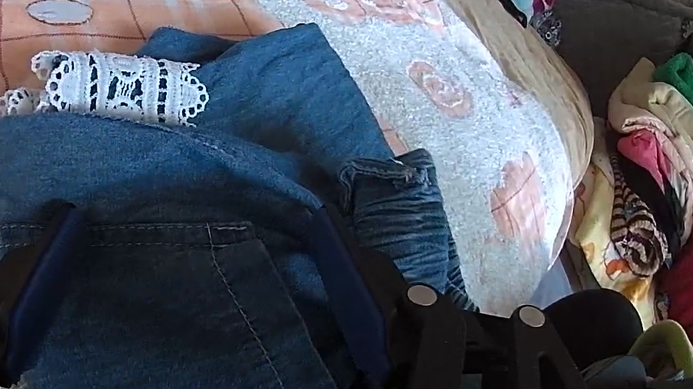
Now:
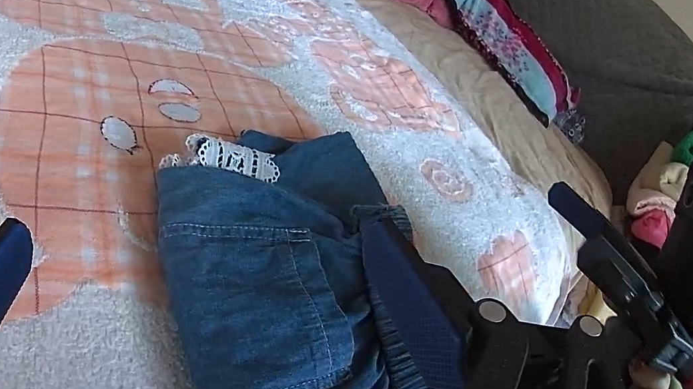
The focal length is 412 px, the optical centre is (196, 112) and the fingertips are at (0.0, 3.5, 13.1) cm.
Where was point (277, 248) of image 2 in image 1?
[192, 260]
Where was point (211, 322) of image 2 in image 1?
out of view
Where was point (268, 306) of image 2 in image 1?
[184, 377]
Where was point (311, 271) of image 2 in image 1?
[261, 292]
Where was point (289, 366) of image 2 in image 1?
out of view
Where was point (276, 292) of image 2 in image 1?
[198, 344]
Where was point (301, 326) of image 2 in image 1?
out of view
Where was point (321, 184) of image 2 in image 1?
[282, 107]
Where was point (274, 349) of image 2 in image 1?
out of view
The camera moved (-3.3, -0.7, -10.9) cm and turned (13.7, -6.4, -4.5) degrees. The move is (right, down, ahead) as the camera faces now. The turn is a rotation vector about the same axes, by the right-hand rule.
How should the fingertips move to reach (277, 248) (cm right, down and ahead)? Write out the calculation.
Same point in image 1: (192, 260)
Lens distortion: small
With the camera's turn undone = (192, 260) rotated by (-13.7, 6.4, 4.5) degrees = (223, 386)
Shift in y = 386 - 248 = 138 px
Pixels from centre = 386 - 112 = 274 px
Depth = (focal length × move down - pixels from centre × move ahead) / shift = (412 × (-0.7) - 274 × (-10.9)) / 138 = (-288.4 - (-2986.6)) / 138 = 2698.2 / 138 = 19.6 cm
Right of the camera ≈ 4.0 cm
Down from the camera ≈ 6.8 cm
From the fingertips = (right, down, depth) - fingertips = (4.0, 6.8, 19.6) - (0.0, 3.5, 13.1) = (4.0, 3.3, 6.5) cm
Would the fingertips close on that exact spot? no
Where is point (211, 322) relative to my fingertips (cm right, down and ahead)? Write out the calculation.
Same point in image 1: out of view, so can't triangulate
Depth by eye ≈ 17.4 cm
Right of the camera ≈ 0.7 cm
Down from the camera ≈ 9.8 cm
From the fingertips = (right, down, depth) - fingertips = (0.7, 9.8, 17.4) - (0.0, 3.5, 13.1) = (0.7, 6.3, 4.3) cm
Would the fingertips close on that exact spot? no
